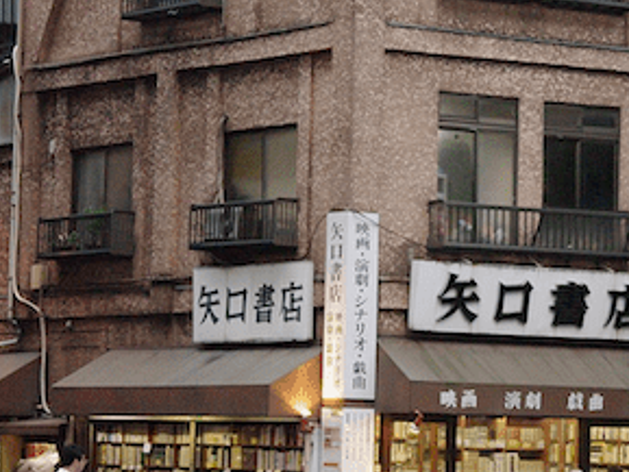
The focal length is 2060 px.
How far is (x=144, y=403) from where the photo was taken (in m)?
29.8

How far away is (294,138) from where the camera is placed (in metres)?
29.8

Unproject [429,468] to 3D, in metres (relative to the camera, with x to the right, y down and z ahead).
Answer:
(1.62, 3.28, 28.99)

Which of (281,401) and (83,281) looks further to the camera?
(83,281)

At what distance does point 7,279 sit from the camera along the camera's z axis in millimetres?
35052

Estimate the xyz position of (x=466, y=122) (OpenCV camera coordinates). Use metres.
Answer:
(2.18, -1.62, 29.43)

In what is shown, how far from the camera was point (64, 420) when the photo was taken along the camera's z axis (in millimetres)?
32752

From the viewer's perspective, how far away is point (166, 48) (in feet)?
104

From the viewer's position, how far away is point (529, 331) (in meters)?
29.2

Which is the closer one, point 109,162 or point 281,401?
point 281,401

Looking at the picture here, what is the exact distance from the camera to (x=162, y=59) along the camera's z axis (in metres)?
31.6

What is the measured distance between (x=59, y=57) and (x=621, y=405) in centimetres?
1109

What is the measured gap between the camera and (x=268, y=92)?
3011 centimetres

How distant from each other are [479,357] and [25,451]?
357 inches

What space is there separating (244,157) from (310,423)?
4541mm

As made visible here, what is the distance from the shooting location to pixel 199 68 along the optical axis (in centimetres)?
3113

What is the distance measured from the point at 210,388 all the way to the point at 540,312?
4801 mm

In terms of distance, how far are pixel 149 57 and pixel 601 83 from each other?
22.9 ft

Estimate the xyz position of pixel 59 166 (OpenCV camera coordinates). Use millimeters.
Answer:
(-4079, -1119, 33574)

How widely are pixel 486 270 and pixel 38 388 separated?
862cm
